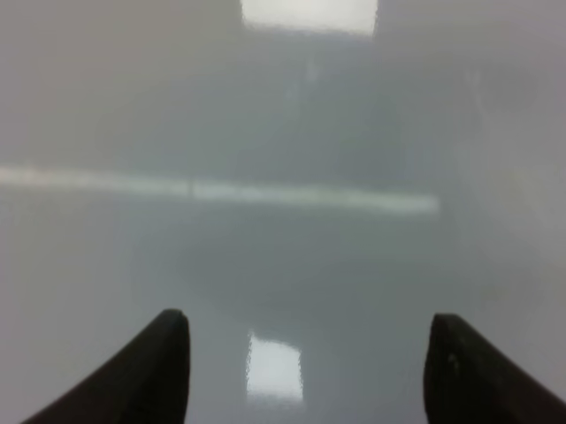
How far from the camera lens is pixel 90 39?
0.989 feet

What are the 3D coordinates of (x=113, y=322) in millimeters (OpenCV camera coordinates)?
(-91, 56, 281)

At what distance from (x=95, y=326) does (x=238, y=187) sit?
0.104 metres

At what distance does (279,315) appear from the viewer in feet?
0.913

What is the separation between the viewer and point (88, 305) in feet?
0.927

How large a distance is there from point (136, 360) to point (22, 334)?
0.220 meters

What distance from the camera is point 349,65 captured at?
0.968ft

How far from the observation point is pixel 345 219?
0.284m

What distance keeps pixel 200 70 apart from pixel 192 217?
0.082m

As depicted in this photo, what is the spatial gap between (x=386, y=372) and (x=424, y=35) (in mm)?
181

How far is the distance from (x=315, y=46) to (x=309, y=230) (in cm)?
10.2

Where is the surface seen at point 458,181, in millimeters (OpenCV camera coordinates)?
(90, -18, 285)

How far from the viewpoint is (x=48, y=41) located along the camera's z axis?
0.302 meters

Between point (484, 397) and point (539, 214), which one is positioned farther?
point (539, 214)

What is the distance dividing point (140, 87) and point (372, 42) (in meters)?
0.130

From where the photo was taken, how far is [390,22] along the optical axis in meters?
0.298

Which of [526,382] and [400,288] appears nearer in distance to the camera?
[526,382]

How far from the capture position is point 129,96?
29.7 centimetres

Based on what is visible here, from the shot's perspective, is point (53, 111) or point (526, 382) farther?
point (53, 111)

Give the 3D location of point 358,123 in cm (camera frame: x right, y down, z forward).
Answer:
(3.8, -5.0, 29.1)

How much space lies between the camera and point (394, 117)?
291 millimetres
